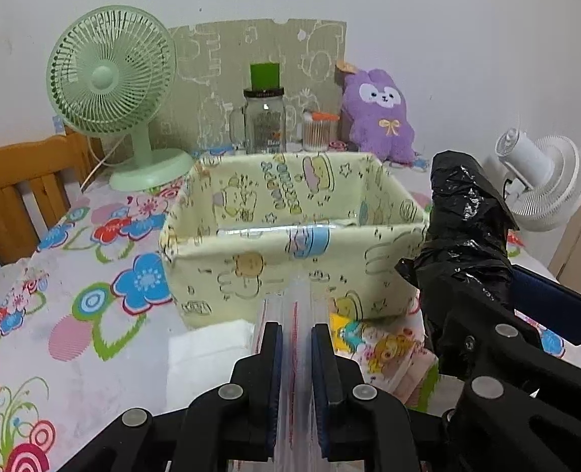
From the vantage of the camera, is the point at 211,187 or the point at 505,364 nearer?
the point at 505,364

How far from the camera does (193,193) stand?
27.5 centimetres

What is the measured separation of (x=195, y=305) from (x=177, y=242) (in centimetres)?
5.6

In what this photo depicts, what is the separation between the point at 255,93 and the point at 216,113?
0.575ft

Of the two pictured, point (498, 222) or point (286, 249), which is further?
point (286, 249)

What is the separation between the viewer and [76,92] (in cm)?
34.6

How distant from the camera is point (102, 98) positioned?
0.364 meters

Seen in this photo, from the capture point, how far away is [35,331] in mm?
234

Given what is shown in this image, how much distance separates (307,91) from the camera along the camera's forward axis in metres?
0.625

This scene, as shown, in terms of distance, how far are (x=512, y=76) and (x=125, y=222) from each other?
991 mm

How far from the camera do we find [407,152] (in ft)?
1.863

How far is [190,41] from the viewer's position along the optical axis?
0.525m

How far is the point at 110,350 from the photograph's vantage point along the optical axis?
0.749ft

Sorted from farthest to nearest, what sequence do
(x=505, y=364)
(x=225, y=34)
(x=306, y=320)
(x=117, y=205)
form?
(x=225, y=34) > (x=117, y=205) > (x=306, y=320) > (x=505, y=364)

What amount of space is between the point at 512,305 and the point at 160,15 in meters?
0.706

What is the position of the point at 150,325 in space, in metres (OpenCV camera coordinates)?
(-0.129, 0.081, 0.256)

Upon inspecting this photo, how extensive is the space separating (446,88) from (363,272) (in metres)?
0.674

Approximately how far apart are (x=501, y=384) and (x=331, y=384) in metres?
0.048

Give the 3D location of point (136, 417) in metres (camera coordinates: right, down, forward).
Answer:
(-0.040, 0.046, 0.062)

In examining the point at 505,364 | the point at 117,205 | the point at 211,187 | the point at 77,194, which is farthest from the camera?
the point at 77,194

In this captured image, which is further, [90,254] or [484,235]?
[90,254]

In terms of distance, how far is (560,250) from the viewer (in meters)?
0.991

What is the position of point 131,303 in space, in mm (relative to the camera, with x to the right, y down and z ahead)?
(-159, 66, 276)
